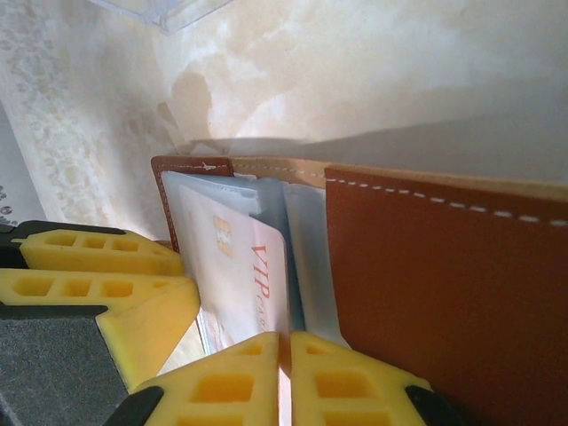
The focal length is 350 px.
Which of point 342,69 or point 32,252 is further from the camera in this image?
point 32,252

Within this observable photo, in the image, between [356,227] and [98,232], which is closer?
[356,227]

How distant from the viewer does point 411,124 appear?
0.211 ft

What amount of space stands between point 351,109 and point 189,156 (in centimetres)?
7.0

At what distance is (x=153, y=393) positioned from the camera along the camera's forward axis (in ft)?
0.201

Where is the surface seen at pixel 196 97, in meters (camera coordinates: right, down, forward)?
(-0.029, -0.039, 0.114)

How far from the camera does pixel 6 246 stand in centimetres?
12.2

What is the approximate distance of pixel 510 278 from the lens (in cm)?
5.0

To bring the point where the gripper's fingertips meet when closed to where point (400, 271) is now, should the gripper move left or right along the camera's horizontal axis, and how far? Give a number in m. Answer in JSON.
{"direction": "right", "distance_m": 0.021}

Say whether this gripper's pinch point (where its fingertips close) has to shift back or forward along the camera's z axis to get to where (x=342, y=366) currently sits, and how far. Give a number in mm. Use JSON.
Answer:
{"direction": "back", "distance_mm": 23}

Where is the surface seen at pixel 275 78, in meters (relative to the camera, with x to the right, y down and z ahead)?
(-0.002, -0.034, 0.085)

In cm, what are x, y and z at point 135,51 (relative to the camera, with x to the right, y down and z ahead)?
(-5.8, -6.5, 13.5)

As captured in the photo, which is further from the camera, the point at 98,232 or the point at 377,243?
the point at 98,232

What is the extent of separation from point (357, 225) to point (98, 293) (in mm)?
86

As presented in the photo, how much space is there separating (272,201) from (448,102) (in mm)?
46

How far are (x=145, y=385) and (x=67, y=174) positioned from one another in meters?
0.308

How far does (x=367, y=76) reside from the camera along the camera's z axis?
0.221ft

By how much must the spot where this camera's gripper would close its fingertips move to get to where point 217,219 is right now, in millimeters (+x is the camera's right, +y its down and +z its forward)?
(-20, -34, 12)

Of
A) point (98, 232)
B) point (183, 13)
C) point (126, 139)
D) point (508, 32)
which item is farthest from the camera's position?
point (126, 139)

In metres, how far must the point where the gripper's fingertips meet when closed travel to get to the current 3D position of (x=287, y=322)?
0.012

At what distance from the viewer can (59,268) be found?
5.11 inches

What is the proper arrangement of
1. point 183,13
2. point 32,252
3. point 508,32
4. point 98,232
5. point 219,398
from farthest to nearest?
point 98,232
point 32,252
point 183,13
point 219,398
point 508,32

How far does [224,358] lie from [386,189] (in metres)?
0.048

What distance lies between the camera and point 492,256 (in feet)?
0.169

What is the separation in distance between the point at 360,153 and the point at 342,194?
10mm

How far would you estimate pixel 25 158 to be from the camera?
493 mm

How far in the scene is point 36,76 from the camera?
274 millimetres
